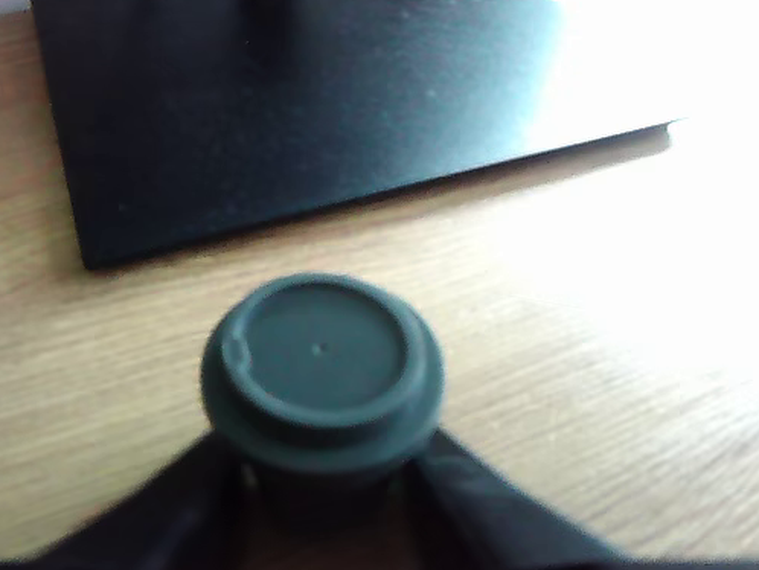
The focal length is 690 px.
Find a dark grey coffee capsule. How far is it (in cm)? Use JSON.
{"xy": [322, 369], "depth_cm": 9.5}
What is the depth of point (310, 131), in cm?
20.1
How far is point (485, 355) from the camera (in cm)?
15.1
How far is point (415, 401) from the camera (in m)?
0.093
